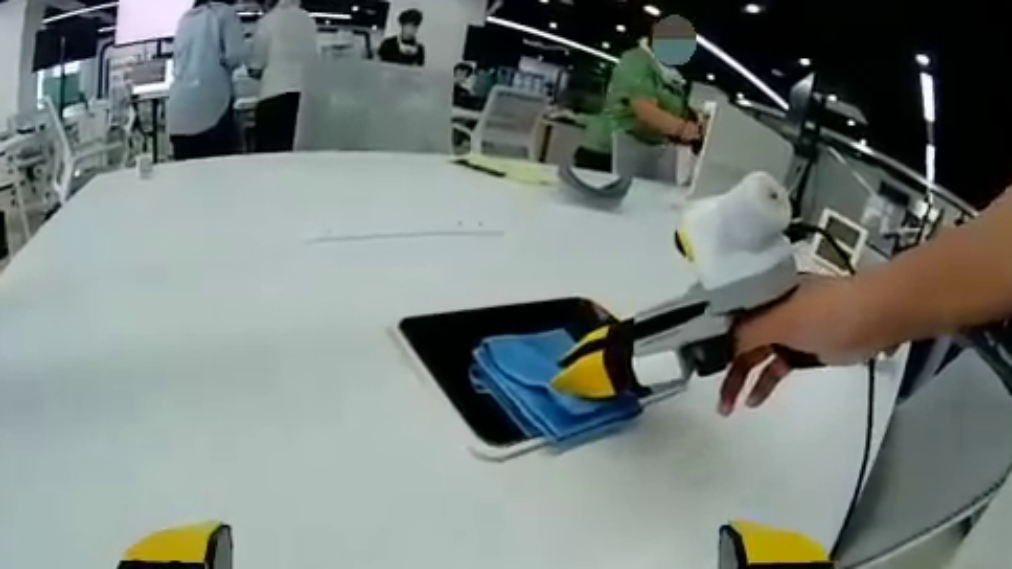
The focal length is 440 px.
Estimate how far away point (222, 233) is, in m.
0.517
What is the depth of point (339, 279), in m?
0.451
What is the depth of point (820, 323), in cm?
21.1
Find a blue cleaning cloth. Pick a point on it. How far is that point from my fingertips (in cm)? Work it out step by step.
Where the fingertips would meet: at (453, 506), depth ≈ 12.4 cm
Blue cleaning cloth: at (513, 369), depth ≈ 32.7 cm
Ahead = object depth − fingertip depth = 32.7 − 12.4 = 20.3 cm
Right of the fingertips ≈ 4.0 cm
Down from the fingertips ≈ -2.5 cm
Distance = √(ahead² + right² + down²) = √(20.3² + 4.0² + (-2.5)²) = 20.8 cm
